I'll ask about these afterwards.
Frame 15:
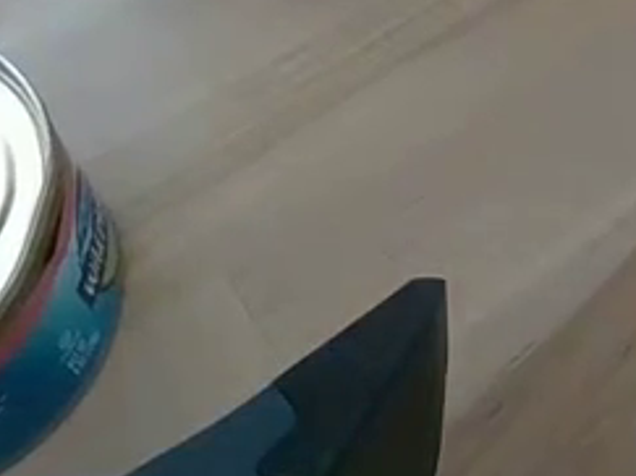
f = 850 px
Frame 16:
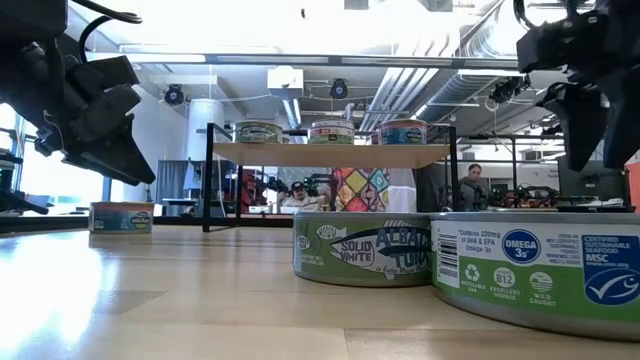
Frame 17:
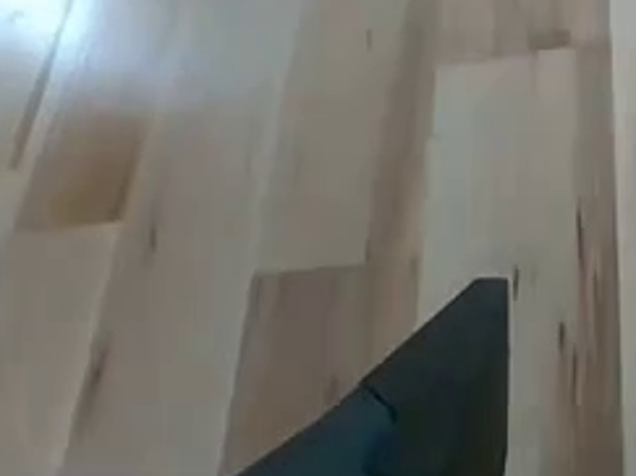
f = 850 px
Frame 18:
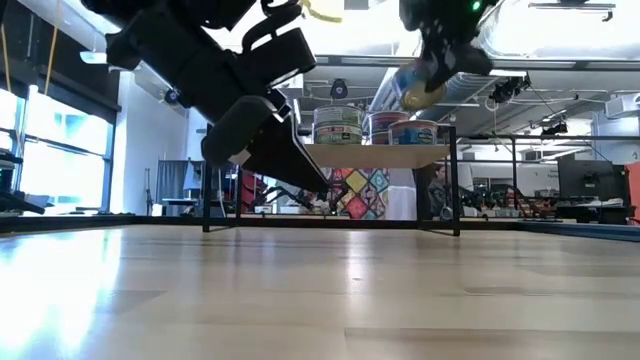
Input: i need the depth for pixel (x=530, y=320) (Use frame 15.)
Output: Approx. 0.174 meters
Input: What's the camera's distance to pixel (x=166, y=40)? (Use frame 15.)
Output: Approx. 0.229 meters
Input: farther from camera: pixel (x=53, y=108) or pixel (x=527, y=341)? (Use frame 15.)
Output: Pixel (x=53, y=108)
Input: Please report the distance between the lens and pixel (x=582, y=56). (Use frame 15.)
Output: Approx. 0.203 meters
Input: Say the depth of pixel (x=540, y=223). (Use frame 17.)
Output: Approx. 0.177 meters
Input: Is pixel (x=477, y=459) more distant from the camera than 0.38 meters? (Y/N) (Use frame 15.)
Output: N
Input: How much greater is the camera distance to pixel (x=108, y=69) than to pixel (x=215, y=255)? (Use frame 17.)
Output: Approx. 0.051 meters
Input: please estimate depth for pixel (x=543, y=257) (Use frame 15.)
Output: Approx. 0.180 meters
